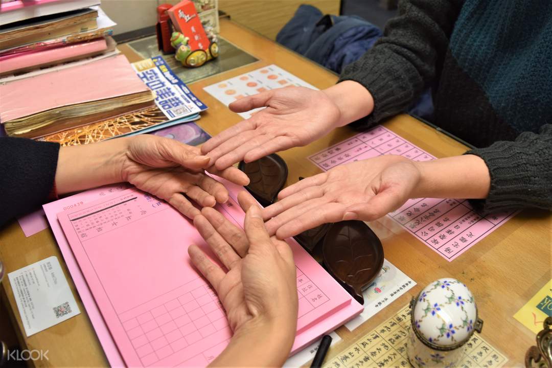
Q1. How wide must the gripper open to fit around the dark wooden leaf-shaped tray at pixel <353, 256>? Round it. Reply in plain English.
A1. The true width of the dark wooden leaf-shaped tray at pixel <353, 256> is 6cm.

Q2. The red toy object at pixel <164, 28> length? Round it. Reply in plain English.
A2. The longest measurement of the red toy object at pixel <164, 28> is around 8cm.

Q3. Ignore everything else; how wide is the white business card? Round it. Reply in plain English.
A3. A grasp on the white business card requires a jaw opening of about 6cm.

Q4. Let me know the depth of the red toy object at pixel <164, 28>. Round it. Reply in plain English.
A4. The scene depth at the red toy object at pixel <164, 28> is 106cm.

